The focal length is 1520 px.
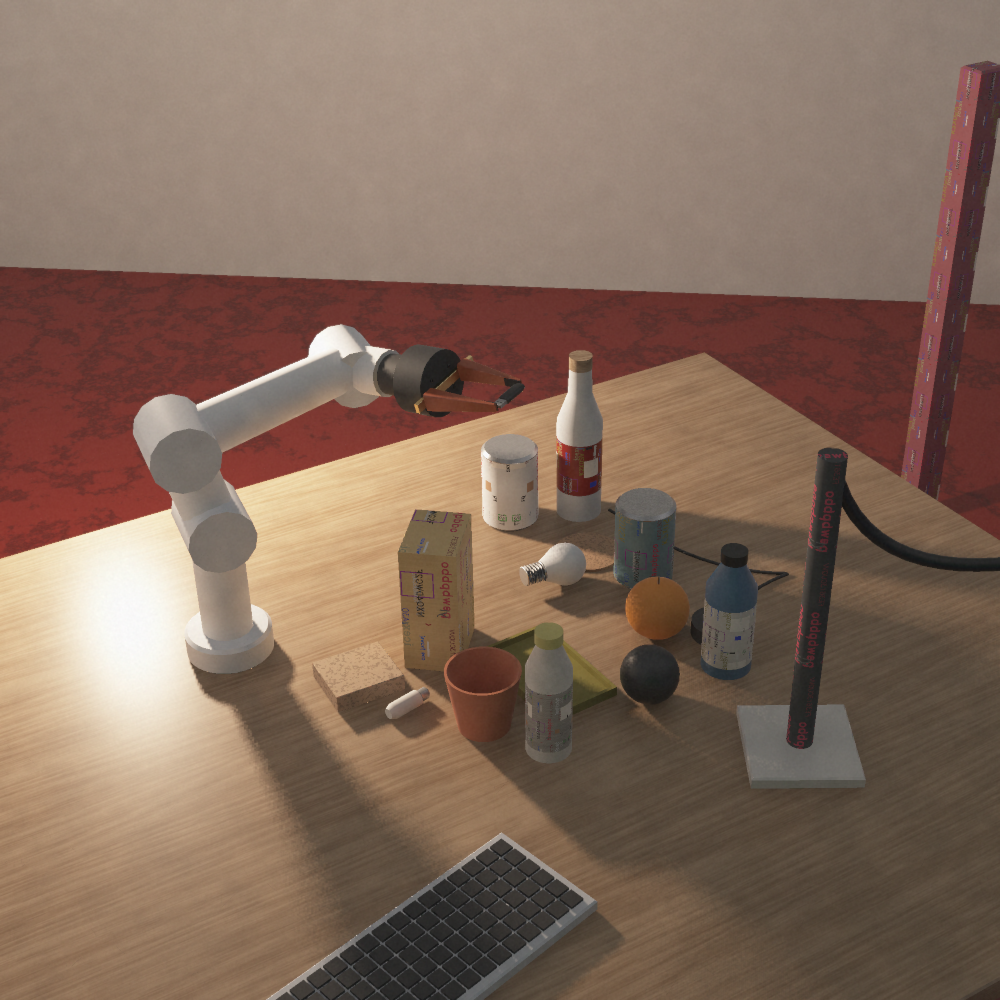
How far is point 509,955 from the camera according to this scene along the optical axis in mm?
1378

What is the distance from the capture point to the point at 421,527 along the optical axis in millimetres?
1714

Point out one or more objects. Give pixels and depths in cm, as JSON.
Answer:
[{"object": "cup", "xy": [483, 678], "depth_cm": 168.2}, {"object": "ball", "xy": [649, 674], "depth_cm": 165.9}]

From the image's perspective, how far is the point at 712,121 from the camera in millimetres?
3836

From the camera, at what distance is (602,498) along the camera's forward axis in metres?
2.068

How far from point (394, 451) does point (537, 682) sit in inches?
27.42

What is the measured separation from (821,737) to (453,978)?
0.499 m

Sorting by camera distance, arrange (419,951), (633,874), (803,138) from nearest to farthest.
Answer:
(419,951), (633,874), (803,138)

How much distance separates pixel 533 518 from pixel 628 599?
261 millimetres

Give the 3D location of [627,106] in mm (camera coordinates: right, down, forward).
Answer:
(322, -995, 3843)

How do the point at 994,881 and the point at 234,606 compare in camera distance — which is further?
the point at 234,606

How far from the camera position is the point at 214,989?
54.02 inches

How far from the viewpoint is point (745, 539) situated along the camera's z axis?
6.487 feet

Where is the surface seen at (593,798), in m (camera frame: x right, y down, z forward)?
(0.097, 0.309, 1.573)

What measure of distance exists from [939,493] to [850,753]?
1726mm

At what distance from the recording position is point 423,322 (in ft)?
12.994

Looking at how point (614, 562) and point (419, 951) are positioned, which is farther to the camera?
point (614, 562)

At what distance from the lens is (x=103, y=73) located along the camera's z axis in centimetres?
397.3
